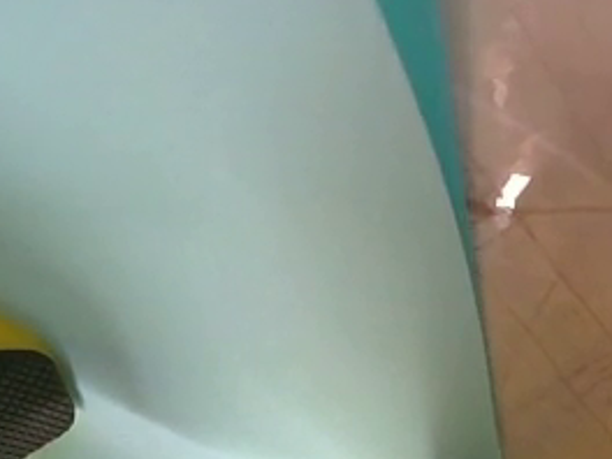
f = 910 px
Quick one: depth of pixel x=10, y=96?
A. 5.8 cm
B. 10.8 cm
B
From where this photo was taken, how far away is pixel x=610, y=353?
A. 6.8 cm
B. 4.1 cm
A
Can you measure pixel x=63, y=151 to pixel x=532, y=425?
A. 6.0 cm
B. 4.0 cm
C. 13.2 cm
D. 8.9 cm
A
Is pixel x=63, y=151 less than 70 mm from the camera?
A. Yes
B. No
B
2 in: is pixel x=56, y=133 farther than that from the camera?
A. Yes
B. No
A
